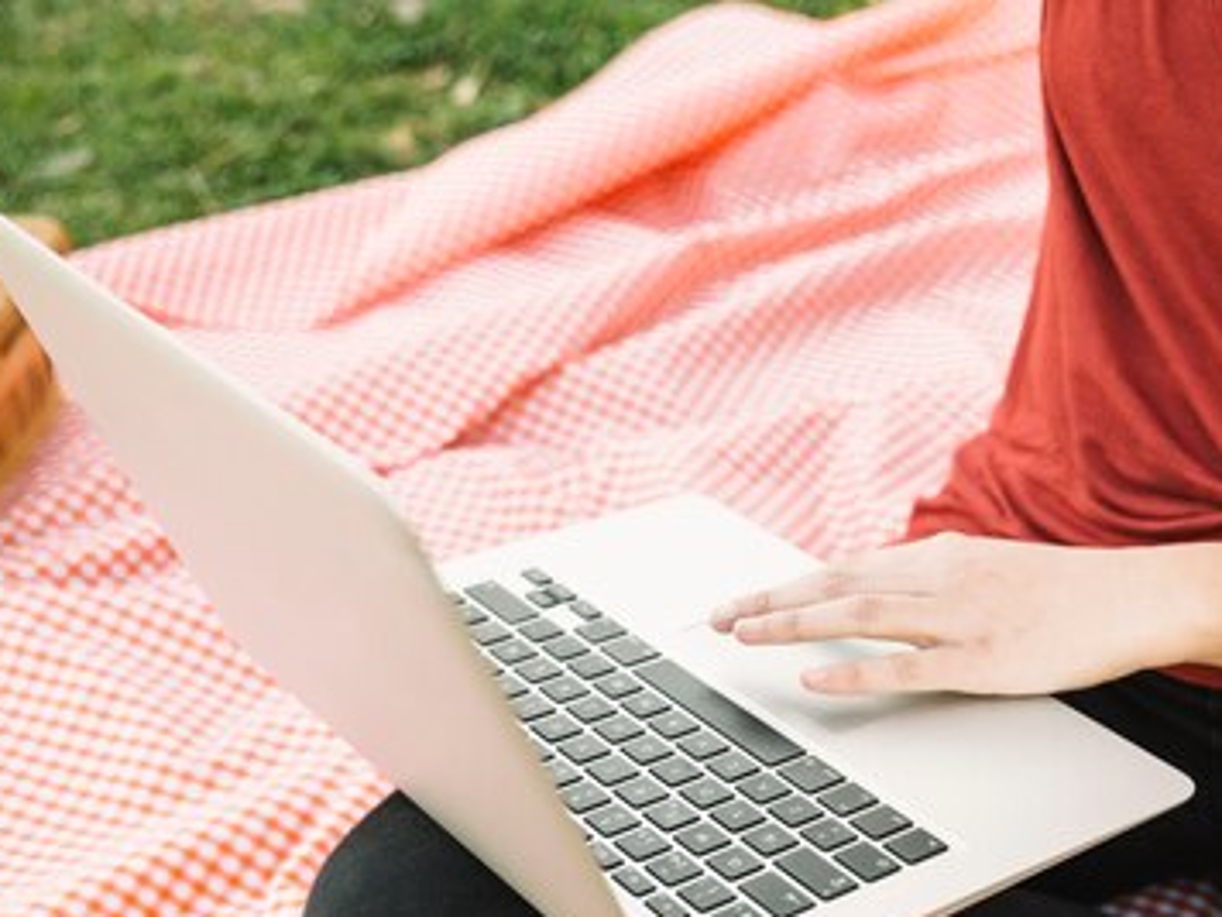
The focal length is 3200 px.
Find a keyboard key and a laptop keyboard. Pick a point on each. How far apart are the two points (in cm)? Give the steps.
Keyboard key: at (719, 712), depth ≈ 118.7 cm
Laptop keyboard: at (681, 774), depth ≈ 116.0 cm
Difference across the image ≈ 2.6 cm
Depth difference = 118.7 − 116.0 = 2.7 cm
Distance = √(difference across the image² + depth difference²) = √(2.6² + 2.7²) = 3.7 cm
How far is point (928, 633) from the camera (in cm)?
114.7
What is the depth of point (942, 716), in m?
1.170
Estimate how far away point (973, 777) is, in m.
1.139
